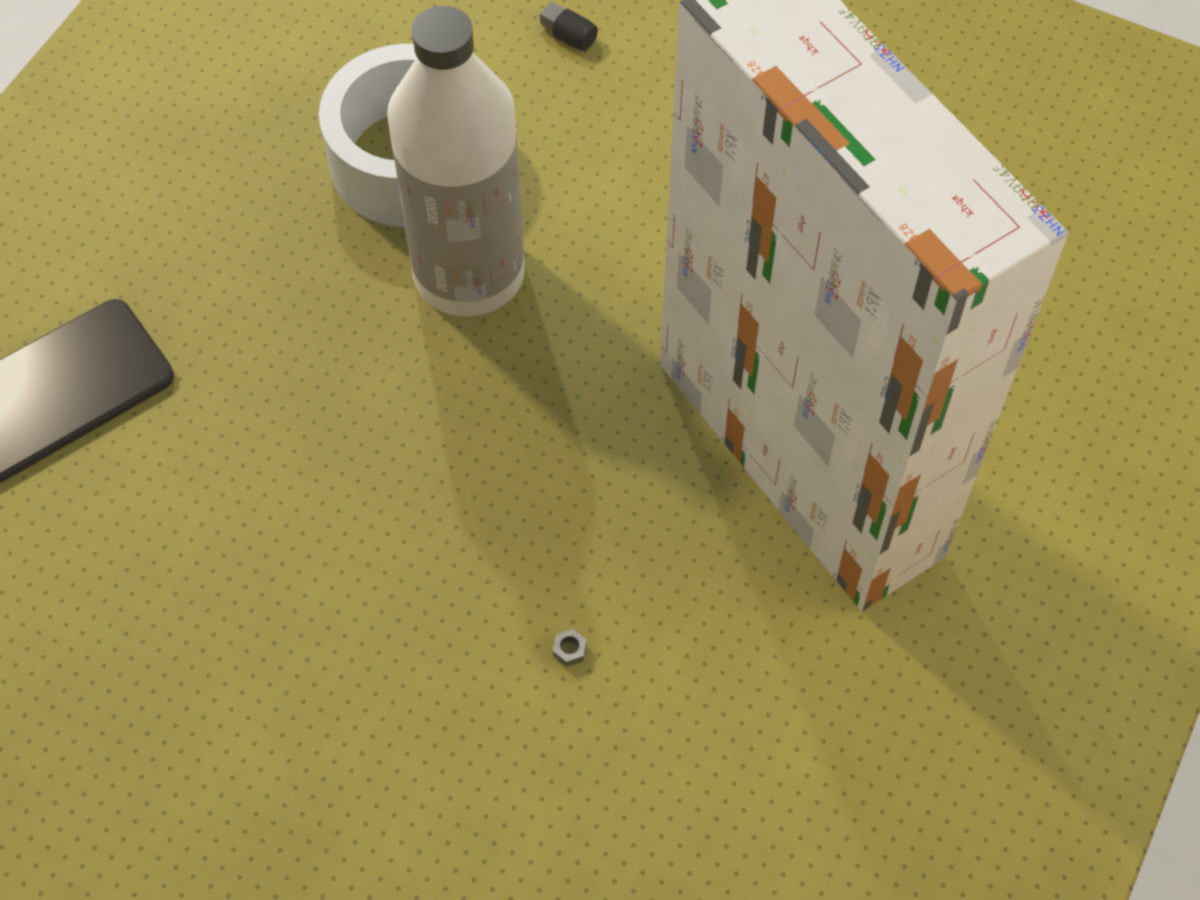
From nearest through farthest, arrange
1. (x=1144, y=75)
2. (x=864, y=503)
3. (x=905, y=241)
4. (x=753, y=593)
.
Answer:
(x=905, y=241) < (x=864, y=503) < (x=753, y=593) < (x=1144, y=75)

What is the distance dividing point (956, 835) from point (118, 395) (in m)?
0.51

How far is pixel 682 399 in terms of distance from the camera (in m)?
1.04

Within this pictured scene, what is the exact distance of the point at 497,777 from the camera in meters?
0.93

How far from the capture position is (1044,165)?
1120mm

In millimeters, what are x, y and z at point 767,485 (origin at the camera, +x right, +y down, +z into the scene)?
(91, 19, 1000)

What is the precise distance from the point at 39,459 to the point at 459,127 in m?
0.31

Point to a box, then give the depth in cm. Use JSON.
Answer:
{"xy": [842, 280], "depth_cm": 79.2}

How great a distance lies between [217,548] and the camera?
994 mm

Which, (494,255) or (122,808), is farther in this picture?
(494,255)

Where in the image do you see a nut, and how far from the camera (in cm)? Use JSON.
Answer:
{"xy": [564, 639], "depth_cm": 96.3}

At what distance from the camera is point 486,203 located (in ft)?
3.21

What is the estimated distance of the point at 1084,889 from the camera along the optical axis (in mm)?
904

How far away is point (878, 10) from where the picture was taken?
1180 mm

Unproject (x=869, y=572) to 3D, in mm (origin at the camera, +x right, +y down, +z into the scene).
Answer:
(138, 62, 937)

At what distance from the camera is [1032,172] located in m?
1.12

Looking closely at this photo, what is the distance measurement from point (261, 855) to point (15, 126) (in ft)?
1.63

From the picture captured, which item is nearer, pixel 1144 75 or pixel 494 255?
pixel 494 255

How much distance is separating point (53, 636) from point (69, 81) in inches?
14.94
